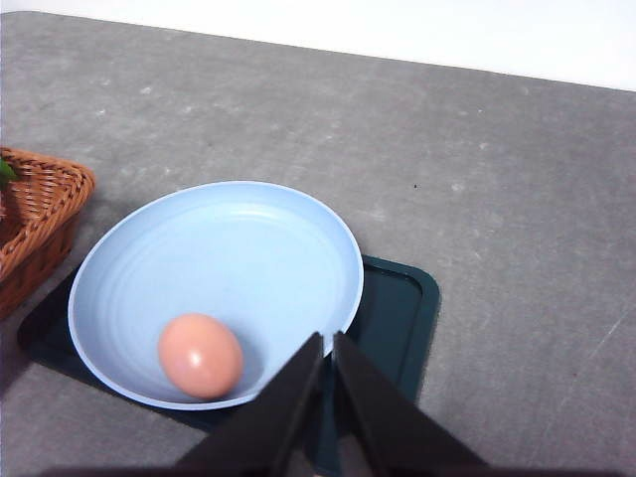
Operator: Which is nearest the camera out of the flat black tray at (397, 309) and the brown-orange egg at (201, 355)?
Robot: brown-orange egg
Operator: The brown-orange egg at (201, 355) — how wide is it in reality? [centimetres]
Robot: 5.4
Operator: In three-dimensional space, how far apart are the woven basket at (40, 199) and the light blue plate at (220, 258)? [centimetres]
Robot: 16.2
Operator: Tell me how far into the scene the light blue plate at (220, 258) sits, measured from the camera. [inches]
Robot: 14.0
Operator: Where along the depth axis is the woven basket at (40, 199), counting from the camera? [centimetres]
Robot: 37.4
